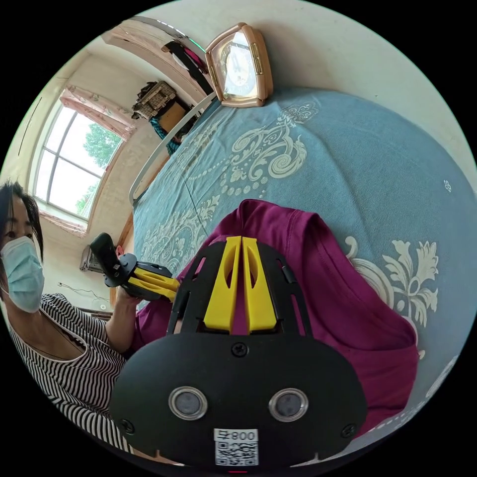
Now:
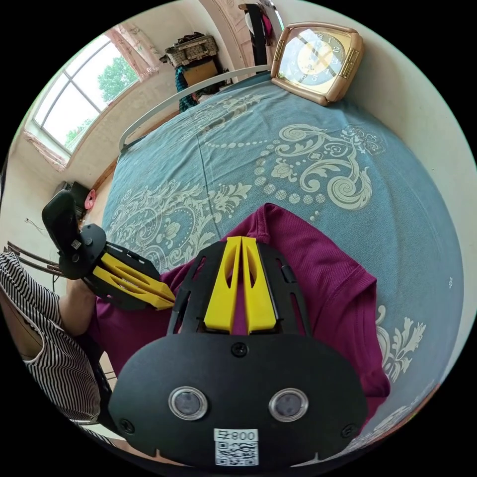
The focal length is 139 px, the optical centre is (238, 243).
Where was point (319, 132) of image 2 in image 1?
[259, 132]
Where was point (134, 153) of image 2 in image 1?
[144, 204]
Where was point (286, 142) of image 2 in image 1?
[237, 153]
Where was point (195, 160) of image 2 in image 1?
[184, 193]
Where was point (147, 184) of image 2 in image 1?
[159, 221]
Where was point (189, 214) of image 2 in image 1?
[188, 230]
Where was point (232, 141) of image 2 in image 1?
[204, 169]
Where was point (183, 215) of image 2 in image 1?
[185, 232]
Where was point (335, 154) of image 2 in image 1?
[272, 142]
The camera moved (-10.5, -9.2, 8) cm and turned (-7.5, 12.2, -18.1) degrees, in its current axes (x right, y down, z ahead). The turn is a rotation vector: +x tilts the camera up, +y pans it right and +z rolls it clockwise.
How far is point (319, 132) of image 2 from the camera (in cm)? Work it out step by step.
In image 1: (259, 132)
Lens distortion: too large to triangulate
Depth by eye ≈ 26.9 cm
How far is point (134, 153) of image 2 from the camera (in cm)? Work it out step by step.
In image 1: (144, 204)
Lens distortion: too large to triangulate
Depth by eye ≈ 54.0 cm
